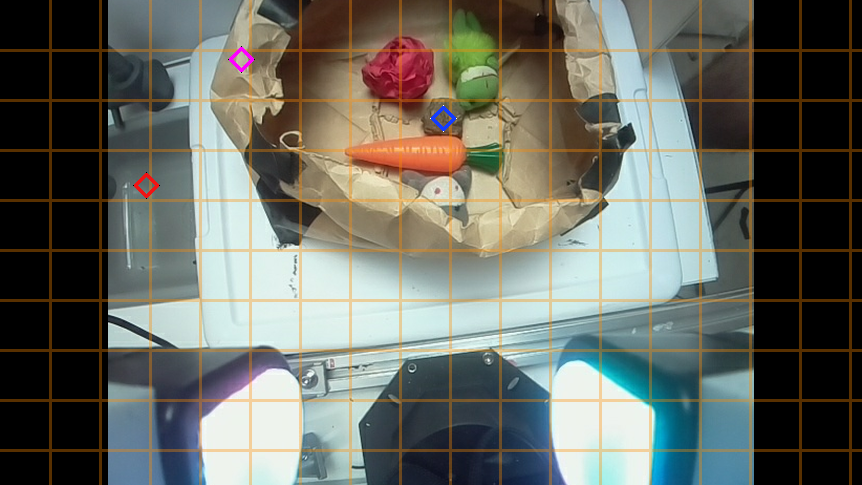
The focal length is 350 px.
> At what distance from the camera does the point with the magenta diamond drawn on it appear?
Roughly 197 millimeters from the viewpoint.
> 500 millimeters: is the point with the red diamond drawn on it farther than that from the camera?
nope
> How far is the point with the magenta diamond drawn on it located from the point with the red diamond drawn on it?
That's roughly 186 millimeters.
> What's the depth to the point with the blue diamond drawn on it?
280 millimeters.
